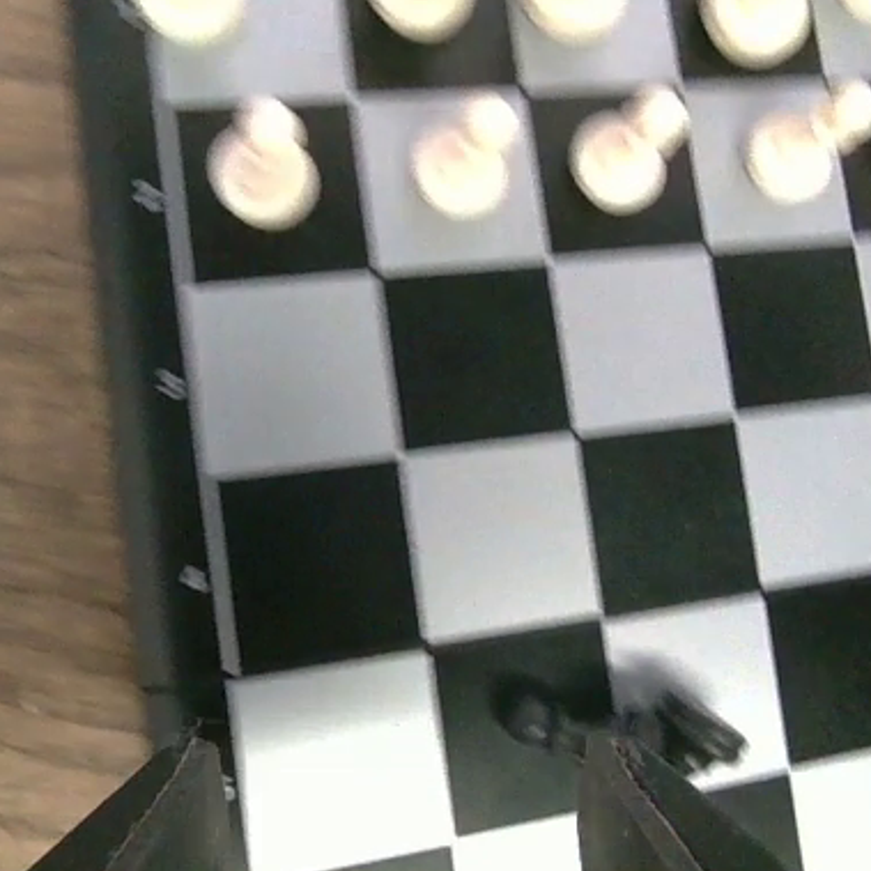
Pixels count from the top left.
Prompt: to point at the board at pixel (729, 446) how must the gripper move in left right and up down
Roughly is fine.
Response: Right: 6 centimetres, up: 1 centimetre.

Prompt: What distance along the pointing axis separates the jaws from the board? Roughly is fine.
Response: 8 centimetres.

